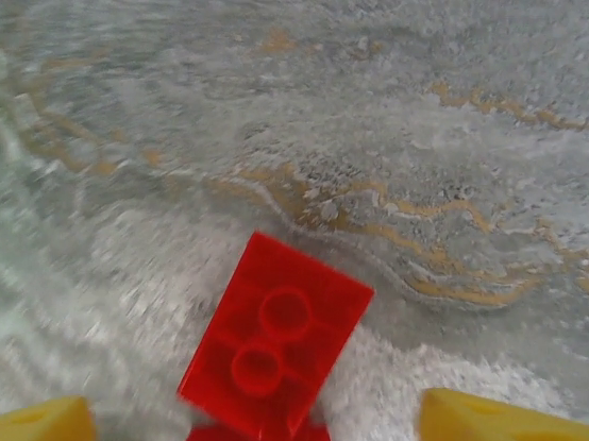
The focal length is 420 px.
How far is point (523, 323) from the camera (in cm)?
11.4
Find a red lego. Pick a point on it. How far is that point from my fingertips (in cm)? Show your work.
Where the fingertips would meet: at (254, 412), depth ~ 9.3 cm
Red lego: at (285, 319), depth ~ 10.1 cm
Ahead = object depth - fingertip depth = 10.1 - 9.3 = 0.8 cm
Right of the fingertips ~ 0.7 cm
Down from the fingertips ~ -2.0 cm
Distance = sqrt(ahead**2 + right**2 + down**2) = sqrt(0.8**2 + 0.7**2 + (-2.0)**2) = 2.3 cm
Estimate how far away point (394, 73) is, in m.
0.112
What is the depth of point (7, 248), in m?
0.135
